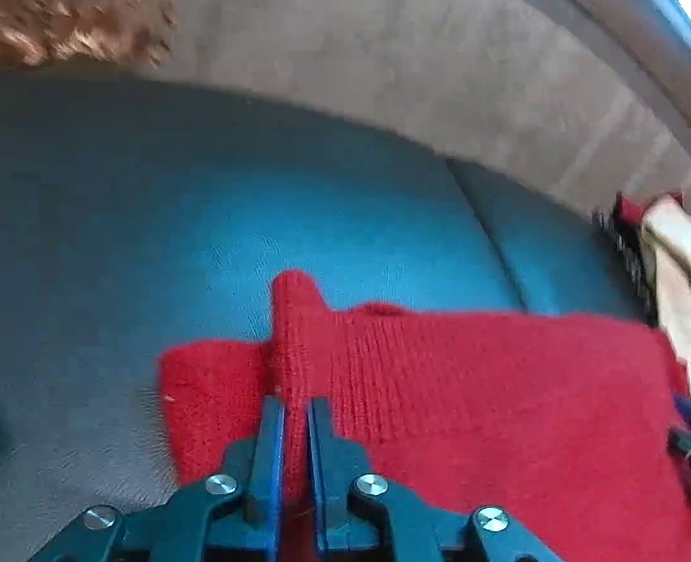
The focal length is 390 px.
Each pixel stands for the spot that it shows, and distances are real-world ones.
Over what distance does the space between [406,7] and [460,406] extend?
1.861 ft

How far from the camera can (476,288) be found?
0.27 metres

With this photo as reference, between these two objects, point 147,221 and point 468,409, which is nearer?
point 468,409

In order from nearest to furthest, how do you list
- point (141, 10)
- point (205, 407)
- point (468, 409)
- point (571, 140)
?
point (205, 407)
point (468, 409)
point (141, 10)
point (571, 140)

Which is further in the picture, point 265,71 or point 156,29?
point 265,71

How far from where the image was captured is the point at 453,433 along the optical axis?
0.14m

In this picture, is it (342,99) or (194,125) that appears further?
(342,99)

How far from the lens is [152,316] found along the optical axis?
160 mm

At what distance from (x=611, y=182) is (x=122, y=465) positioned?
98.0cm

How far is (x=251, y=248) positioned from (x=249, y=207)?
36mm

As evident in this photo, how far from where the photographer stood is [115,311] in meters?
0.15

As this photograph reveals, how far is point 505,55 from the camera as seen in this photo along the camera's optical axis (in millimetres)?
534

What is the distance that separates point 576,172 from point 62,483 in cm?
91.2

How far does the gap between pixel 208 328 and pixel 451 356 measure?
11.2 centimetres

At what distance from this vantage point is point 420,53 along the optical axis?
0.54 metres

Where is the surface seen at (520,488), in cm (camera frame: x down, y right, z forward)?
(8.6, 7.8, 13.7)

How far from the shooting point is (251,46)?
19.93 inches

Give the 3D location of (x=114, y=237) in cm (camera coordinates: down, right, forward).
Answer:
(-2.5, -12.1, 17.9)

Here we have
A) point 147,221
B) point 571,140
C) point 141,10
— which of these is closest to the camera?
point 147,221

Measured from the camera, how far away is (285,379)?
0.12 metres

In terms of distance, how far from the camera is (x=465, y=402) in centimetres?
15.6

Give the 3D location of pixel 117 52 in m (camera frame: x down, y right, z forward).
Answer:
(-0.277, -0.258, 0.343)

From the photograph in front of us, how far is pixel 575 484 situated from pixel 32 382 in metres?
0.25
